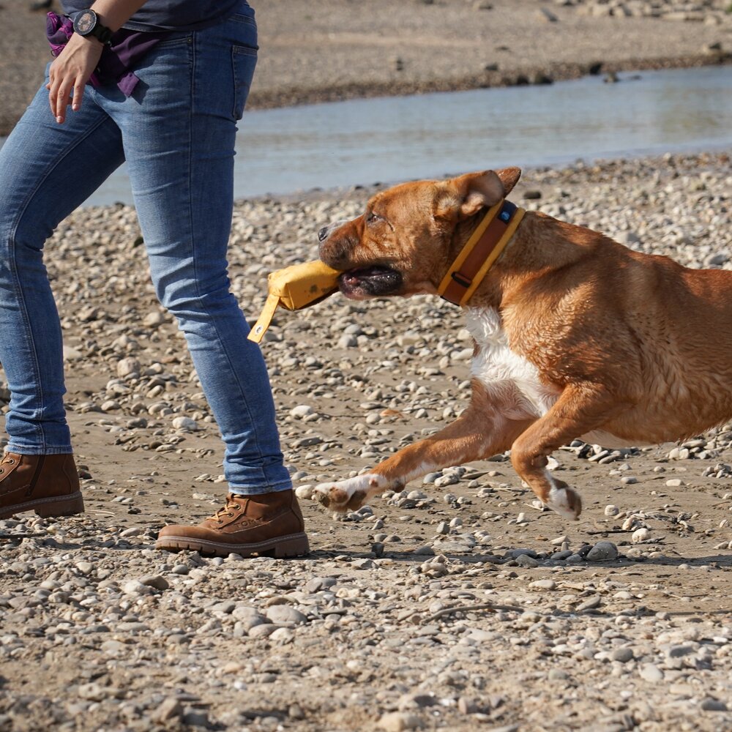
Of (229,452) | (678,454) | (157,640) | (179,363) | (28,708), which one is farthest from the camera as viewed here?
(179,363)

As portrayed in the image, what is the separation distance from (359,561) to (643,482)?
9.10 feet

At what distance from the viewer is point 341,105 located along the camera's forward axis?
6244cm

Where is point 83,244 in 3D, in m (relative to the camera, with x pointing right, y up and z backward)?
(-3.16, 1.36, -26.61)

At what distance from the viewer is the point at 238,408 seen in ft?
29.0

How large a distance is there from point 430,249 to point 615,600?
2.20m

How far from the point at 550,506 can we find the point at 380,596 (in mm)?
1662

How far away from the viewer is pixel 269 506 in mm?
9172

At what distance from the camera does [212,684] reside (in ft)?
21.8

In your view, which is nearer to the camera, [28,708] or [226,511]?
[28,708]

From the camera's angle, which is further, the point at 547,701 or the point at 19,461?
the point at 19,461

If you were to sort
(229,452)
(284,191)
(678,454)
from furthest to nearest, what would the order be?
(284,191) → (678,454) → (229,452)

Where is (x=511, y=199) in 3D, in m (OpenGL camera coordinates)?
(1.86, 2.13, -30.47)

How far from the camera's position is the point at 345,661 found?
23.1ft

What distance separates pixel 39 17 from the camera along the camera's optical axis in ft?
261

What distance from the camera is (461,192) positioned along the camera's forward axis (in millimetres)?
9898

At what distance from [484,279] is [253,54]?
175 cm

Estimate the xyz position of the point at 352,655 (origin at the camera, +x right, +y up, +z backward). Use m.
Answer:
(-0.04, -0.87, -7.14)

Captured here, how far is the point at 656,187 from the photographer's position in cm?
3022

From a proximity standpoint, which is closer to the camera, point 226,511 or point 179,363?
point 226,511

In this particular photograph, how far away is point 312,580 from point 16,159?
6.43 ft

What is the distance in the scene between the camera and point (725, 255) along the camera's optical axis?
20.1 m

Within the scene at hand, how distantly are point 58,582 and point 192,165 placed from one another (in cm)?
155
